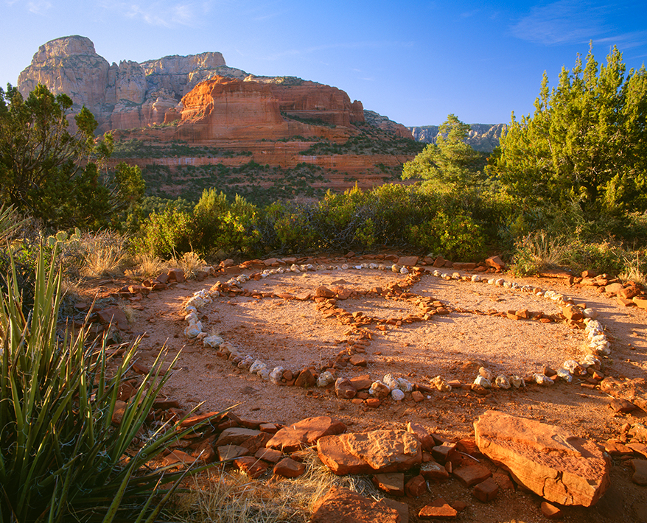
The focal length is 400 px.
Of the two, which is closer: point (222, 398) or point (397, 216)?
point (222, 398)

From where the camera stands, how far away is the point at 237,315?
5.76 m

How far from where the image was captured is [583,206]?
9.17m

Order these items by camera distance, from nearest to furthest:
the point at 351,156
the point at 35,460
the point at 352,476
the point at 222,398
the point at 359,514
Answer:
1. the point at 35,460
2. the point at 359,514
3. the point at 352,476
4. the point at 222,398
5. the point at 351,156

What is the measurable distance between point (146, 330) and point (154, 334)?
0.19m

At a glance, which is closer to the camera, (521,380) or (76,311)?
(521,380)

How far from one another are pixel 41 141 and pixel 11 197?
5.11ft

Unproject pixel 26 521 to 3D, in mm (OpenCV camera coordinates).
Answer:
(-1114, 980, 1493)

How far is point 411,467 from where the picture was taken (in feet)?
8.07

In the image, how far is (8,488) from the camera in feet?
4.94

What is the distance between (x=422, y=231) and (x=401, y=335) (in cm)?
481

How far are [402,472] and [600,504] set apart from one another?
114 centimetres

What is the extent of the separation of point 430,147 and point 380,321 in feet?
40.0

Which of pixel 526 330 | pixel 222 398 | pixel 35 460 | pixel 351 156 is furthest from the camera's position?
pixel 351 156

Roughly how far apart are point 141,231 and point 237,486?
871cm

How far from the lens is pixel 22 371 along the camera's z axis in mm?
1766

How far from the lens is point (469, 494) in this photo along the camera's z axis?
232 cm

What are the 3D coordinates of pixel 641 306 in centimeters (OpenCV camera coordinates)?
(473, 66, 575)

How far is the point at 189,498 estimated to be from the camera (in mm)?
1927

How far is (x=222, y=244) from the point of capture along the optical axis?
9260mm

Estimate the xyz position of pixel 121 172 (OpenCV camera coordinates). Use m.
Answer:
(-5.83, -2.59, 11.67)

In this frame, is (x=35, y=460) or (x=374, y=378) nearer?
(x=35, y=460)

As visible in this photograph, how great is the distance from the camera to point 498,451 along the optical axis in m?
2.52
